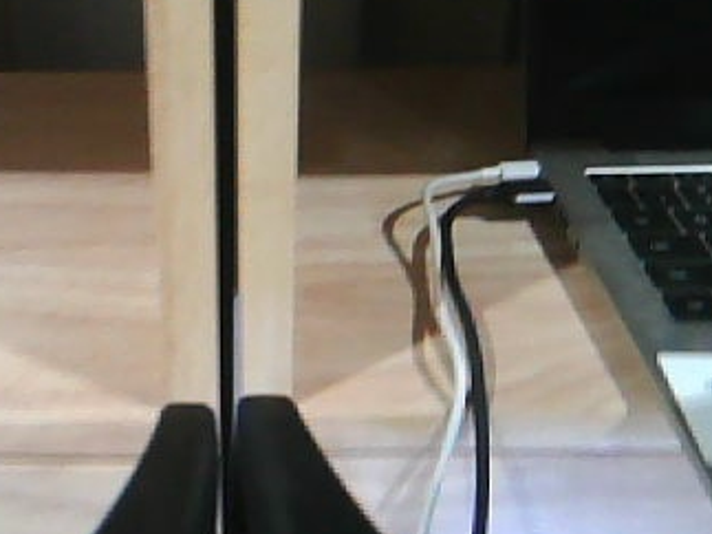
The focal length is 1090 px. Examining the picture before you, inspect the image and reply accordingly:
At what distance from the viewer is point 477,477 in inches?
14.47

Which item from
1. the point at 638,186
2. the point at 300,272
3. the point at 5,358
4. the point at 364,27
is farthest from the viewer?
the point at 364,27

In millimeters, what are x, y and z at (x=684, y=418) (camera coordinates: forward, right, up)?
(360, 101, -47)

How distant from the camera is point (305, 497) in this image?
0.095 m

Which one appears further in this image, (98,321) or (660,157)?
(660,157)

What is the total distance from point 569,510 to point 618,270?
0.092 metres

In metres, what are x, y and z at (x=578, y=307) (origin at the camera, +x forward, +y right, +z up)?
(0.426, 0.083, -0.015)

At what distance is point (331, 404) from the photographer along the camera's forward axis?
373mm

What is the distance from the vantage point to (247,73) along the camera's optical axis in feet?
0.990

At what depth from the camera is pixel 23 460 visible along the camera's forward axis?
0.365 m

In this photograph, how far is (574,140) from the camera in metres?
0.515

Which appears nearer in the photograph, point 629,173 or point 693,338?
point 693,338

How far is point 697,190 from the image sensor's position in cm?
48.1

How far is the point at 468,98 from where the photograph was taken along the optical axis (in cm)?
59.1

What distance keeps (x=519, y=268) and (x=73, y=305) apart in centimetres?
17.8

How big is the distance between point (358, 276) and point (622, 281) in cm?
9.9

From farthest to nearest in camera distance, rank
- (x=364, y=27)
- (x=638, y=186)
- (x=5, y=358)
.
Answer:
1. (x=364, y=27)
2. (x=638, y=186)
3. (x=5, y=358)

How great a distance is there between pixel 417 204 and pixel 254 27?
20.7 centimetres

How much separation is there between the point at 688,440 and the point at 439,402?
7.7 cm

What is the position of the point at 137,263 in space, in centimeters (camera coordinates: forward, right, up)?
(43.3, -8.8, 0.1)

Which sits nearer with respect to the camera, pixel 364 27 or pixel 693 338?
pixel 693 338

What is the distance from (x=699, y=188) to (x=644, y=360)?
5.10 inches

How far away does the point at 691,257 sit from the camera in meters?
0.436
